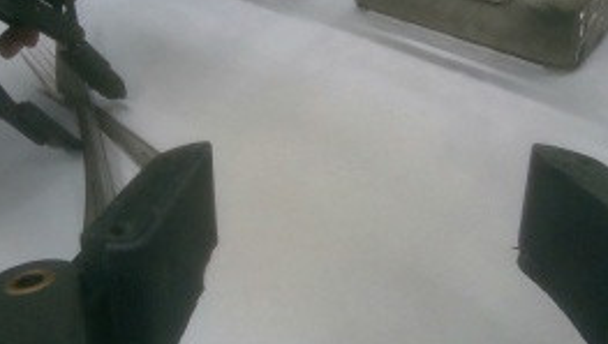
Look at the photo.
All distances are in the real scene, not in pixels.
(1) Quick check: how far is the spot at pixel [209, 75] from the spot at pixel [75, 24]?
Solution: 0.082 metres
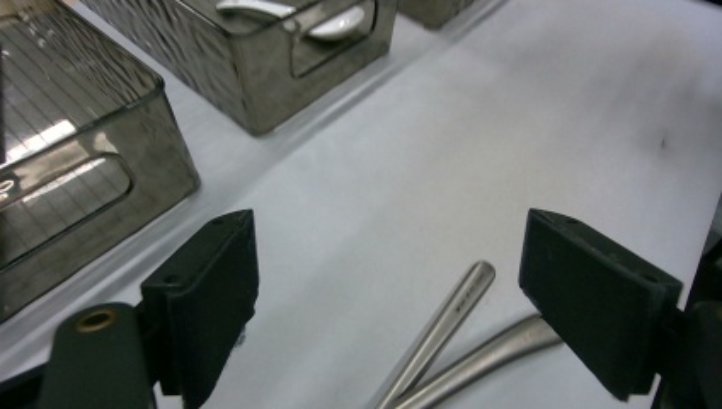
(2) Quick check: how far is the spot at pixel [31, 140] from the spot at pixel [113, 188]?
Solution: 0.073 metres
